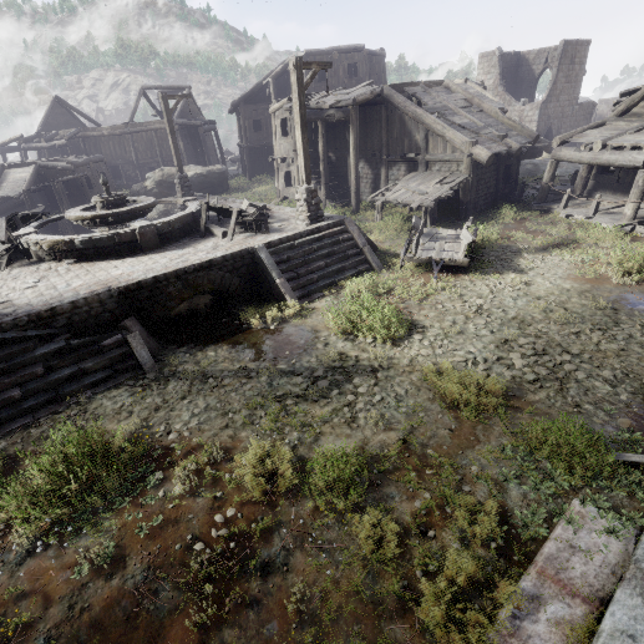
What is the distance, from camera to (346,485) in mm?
5935

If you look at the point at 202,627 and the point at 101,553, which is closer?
the point at 202,627

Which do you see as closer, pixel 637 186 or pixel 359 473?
pixel 359 473

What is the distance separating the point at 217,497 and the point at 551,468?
16.1 ft

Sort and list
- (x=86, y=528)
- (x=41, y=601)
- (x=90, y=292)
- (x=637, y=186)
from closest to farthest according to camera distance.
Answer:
(x=41, y=601), (x=86, y=528), (x=90, y=292), (x=637, y=186)

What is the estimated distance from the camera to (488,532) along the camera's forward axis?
16.8 ft

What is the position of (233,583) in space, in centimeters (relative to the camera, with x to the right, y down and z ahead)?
(-116, 340, 503)

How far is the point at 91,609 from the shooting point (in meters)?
4.58

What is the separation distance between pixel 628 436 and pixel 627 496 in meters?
1.26

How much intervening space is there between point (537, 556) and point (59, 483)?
21.9ft

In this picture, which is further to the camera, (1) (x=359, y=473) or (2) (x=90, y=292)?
(2) (x=90, y=292)

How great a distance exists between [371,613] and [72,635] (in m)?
3.47

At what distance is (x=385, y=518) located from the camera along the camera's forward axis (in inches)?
215

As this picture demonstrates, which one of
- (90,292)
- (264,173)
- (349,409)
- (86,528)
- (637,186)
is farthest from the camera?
(264,173)

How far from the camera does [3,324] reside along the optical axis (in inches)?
318

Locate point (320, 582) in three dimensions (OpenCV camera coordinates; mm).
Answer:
(-24, 3289, 4942)

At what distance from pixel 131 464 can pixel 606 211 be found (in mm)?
19254

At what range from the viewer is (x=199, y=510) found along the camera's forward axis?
565 cm

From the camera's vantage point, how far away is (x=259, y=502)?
574 cm

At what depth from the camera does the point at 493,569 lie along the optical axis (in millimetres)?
4730

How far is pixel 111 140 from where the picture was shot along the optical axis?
121ft

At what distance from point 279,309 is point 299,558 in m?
7.14

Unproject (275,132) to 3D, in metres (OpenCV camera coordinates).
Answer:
(-2.82, -11.35, 24.17)
